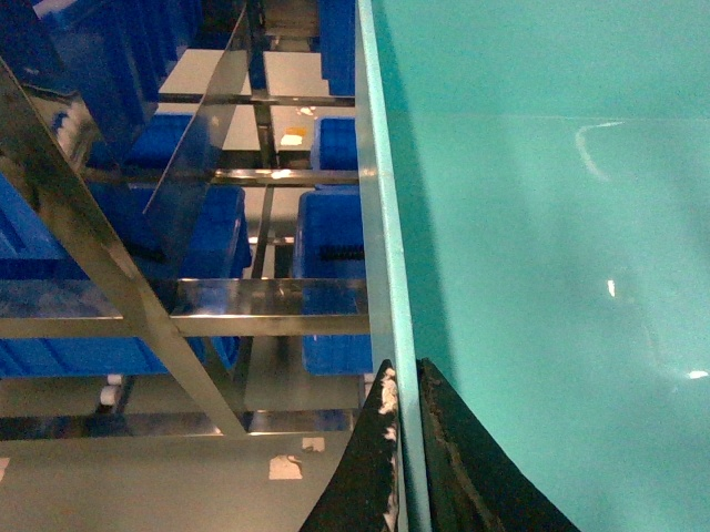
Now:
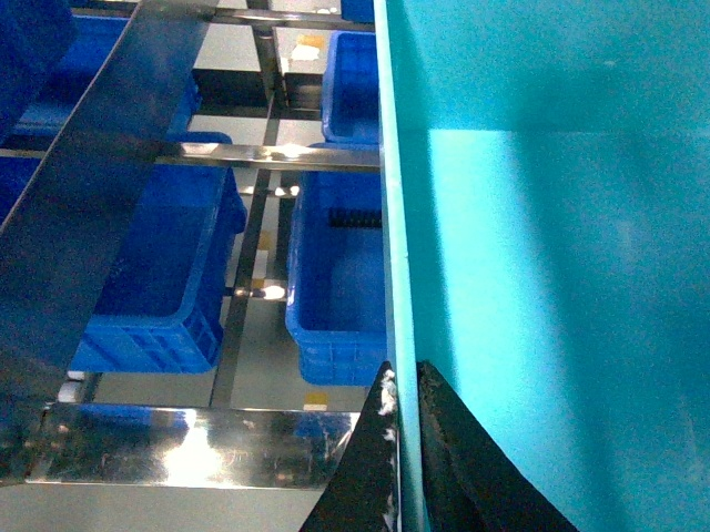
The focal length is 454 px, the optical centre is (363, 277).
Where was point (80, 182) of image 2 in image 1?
[185, 177]
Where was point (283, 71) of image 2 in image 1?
[277, 149]
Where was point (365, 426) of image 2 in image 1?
on the gripper
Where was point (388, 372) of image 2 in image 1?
on the gripper
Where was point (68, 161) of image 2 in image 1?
[182, 163]
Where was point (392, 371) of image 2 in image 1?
on the gripper
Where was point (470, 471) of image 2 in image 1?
on the gripper
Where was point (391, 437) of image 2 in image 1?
on the gripper
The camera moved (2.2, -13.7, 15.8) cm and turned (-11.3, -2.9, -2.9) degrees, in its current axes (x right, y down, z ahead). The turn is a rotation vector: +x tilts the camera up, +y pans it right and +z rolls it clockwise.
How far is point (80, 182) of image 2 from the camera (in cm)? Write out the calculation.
In image 1: (185, 177)
Lens distortion: small
With the camera's turn undone = (185, 177) rotated by (11.3, 2.9, 2.9) degrees = (208, 71)
Shift in x = 208 - 80 = 128 px
Pixels from centre = 208 - 363 = -155 px
Depth = (focal length · move right - pixels from centre · move ahead) / shift = (454 · 2.2 - (-155) · 15.8) / 128 = (998.8 - (-2449)) / 128 = 3447.8 / 128 = 26.9 cm
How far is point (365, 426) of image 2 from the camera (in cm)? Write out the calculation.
In image 1: it moves with the camera, so can't triangulate
Estimated depth ≈ 7.6 cm
